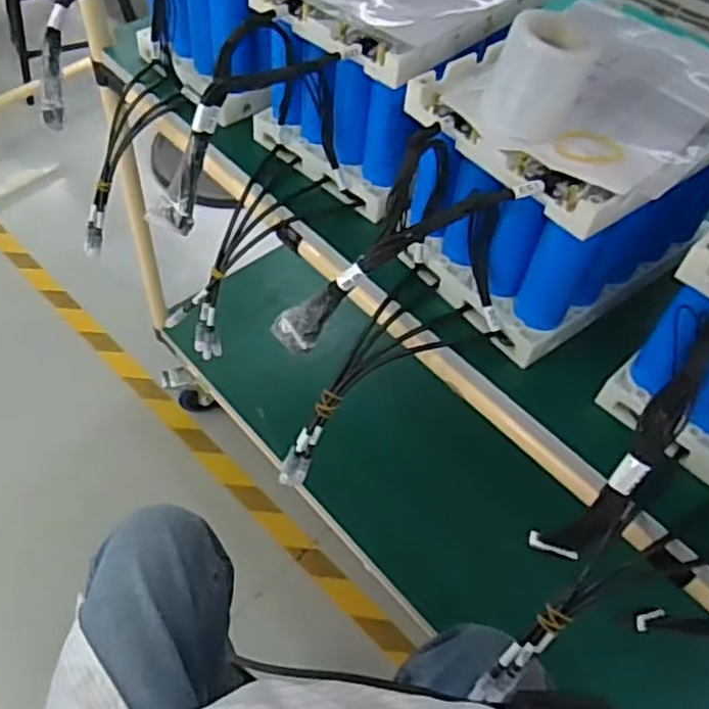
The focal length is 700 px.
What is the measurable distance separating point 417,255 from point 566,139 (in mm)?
159

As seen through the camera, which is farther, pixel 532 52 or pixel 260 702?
pixel 532 52

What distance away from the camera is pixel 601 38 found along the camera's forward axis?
550mm

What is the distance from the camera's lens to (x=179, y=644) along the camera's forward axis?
0.58m

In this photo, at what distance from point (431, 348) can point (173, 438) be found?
793 millimetres

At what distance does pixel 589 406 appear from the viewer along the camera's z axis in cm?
55.8

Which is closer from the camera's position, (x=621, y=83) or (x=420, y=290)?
(x=621, y=83)

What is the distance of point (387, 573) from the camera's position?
0.96 m

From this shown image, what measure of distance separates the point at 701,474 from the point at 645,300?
0.15m

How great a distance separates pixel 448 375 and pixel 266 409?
1.809 ft

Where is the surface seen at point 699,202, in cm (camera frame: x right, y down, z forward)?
(26.3, -11.7, 56.7)

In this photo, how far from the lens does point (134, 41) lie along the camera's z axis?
2.619 ft

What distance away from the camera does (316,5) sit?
0.57 metres

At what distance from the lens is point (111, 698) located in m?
0.52

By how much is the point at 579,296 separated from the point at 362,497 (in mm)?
516

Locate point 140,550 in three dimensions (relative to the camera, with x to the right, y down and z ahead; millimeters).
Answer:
(-197, 178, 623)

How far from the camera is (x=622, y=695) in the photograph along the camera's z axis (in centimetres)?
92.9

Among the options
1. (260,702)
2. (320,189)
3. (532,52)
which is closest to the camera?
(260,702)

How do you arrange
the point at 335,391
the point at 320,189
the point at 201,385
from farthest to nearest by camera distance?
the point at 201,385, the point at 320,189, the point at 335,391

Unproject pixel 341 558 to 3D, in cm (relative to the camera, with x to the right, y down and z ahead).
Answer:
(-2.5, 33.1, 113.9)

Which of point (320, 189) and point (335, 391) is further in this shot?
point (320, 189)

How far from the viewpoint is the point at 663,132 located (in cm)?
49.4

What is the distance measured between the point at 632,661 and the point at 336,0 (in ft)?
2.76
